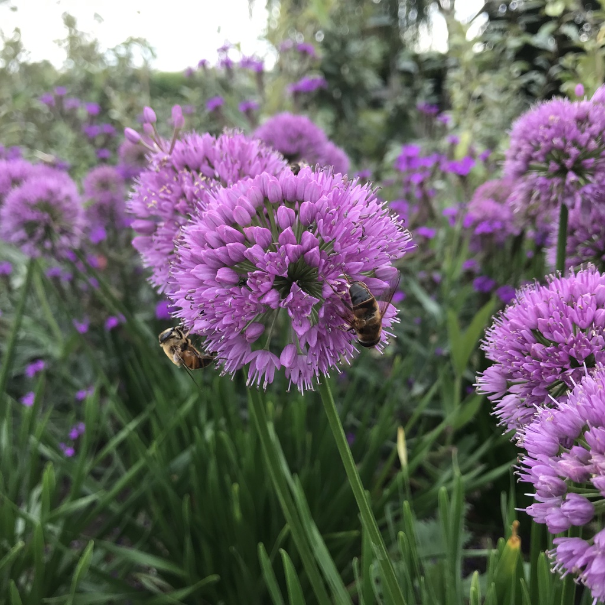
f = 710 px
How wide must the gripper open to fit around the blooming allium globe at <283, 272> (cm)? A rough figure will do. Spell it out.
Five centimetres
Tell me the actual length of the bee wing at <388, 295>. Measure in cm. A rough figure will do. Spell it out.
One centimetre
For this photo, is the bee wing at <388, 295> or the green flower stem at <562, 240> closer to the camera?
The bee wing
